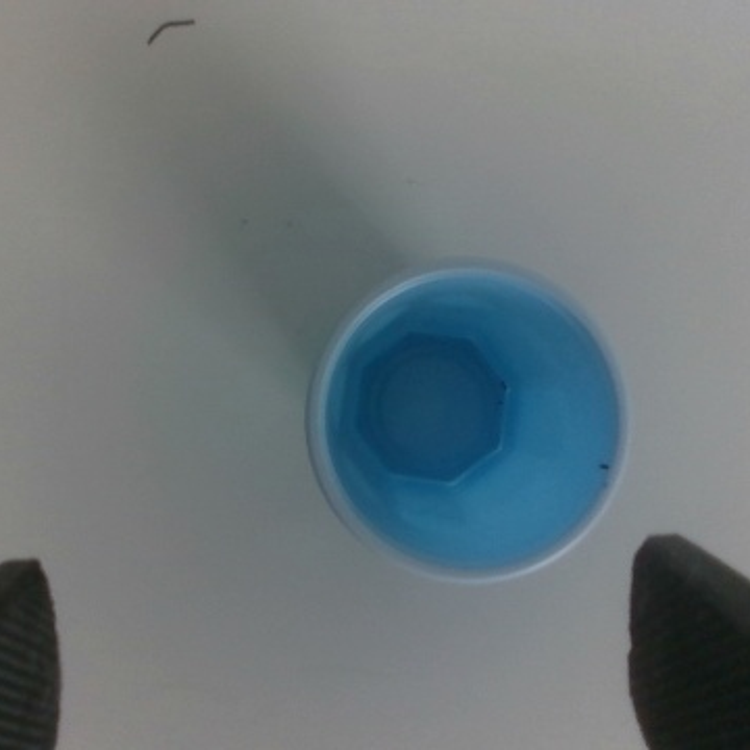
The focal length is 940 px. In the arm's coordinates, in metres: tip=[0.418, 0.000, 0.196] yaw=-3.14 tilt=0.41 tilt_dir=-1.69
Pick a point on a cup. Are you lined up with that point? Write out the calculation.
Cup: pixel (467, 417)
Spot straight below the gripper: (310, 504)
Offset right in the image ~ 0.048 m
Offset up in the image ~ 0.024 m
Image right, in the arm's axes = (cos(yaw), sin(yaw)) = (cos(-3.14), sin(-3.14)) = (-1.000, -0.002)
Image up, in the arm's axes = (-sin(yaw), cos(yaw)) = (0.002, -1.000)
Move = offset right * image right + offset up * image up = 0.048 * (-1.000, -0.002) + 0.024 * (0.002, -1.000) = (-0.048, -0.024) m
New position = tip + move = (0.418, 0.000) + (-0.048, -0.024) = (0.370, -0.024) m
Distance to move = sqrt((-0.048)**2 + (-0.024)**2) = 0.054 m
Lined up (within 0.02 m)? 0.054 >= 0.02, so no
